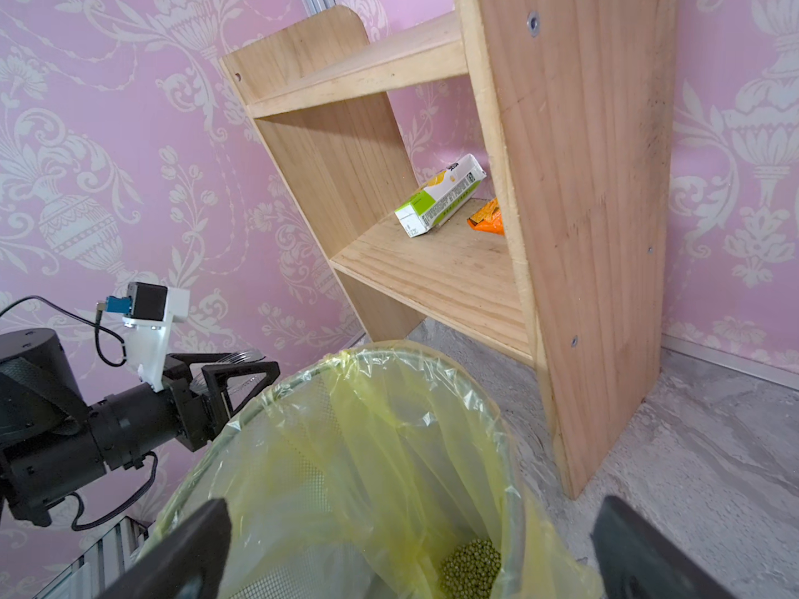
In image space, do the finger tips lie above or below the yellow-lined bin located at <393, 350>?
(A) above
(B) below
(B) below
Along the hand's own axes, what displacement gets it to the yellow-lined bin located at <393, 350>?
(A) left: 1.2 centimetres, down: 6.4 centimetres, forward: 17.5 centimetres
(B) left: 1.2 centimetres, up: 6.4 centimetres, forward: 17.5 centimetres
(A) left: 1.2 centimetres, down: 6.4 centimetres, forward: 17.5 centimetres
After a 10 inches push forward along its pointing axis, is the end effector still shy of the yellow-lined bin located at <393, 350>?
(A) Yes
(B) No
(B) No
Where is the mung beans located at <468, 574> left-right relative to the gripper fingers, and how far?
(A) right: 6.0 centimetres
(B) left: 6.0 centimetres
(A) right: 6.0 centimetres
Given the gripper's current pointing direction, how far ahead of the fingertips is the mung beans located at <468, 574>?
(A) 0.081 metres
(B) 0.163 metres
(B) 0.163 metres
